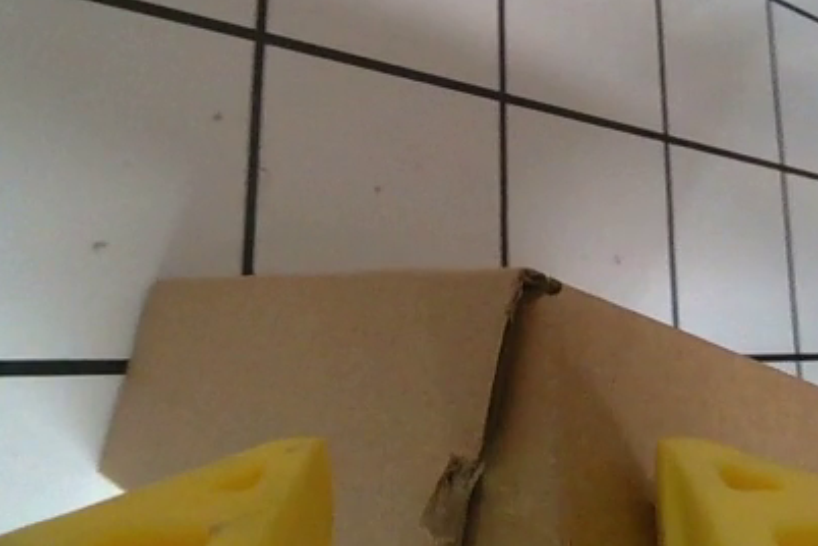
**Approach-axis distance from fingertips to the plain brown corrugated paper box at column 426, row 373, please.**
2.2 cm

